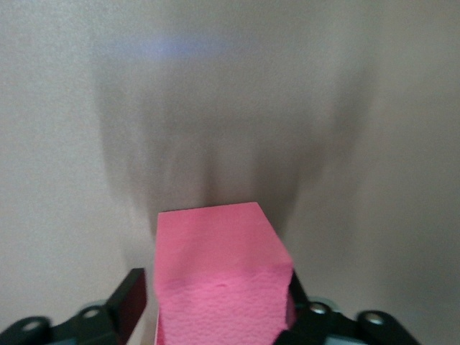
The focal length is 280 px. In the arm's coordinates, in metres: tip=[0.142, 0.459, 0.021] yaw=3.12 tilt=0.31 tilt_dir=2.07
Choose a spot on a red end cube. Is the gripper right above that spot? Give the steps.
Red end cube: pixel (218, 280)
Where the gripper would land: (213, 274)
Error right in the image ≈ -0.001 m
Error up in the image ≈ 0.032 m (as if seen from straight overhead; perspective puts the point's pixel below the landing spot)
Image right, in the arm's axes = (cos(yaw), sin(yaw)) = (cos(3.12), sin(3.12)) = (-1.000, 0.022)
Image up, in the arm's axes = (-sin(yaw), cos(yaw)) = (-0.022, -1.000)
Move = error right × image right + error up × image up = -0.001 × (-1.000, 0.022) + 0.032 × (-0.022, -1.000) = (0.000, -0.032) m
Target = tip + move = (0.142, 0.459) + (0.000, -0.032) = (0.142, 0.427) m
Length of the move = √(0.000² + (-0.032)²) = 0.032 m
Lined up (within 0.02 m)? 0.032 ≥ 0.02, so no
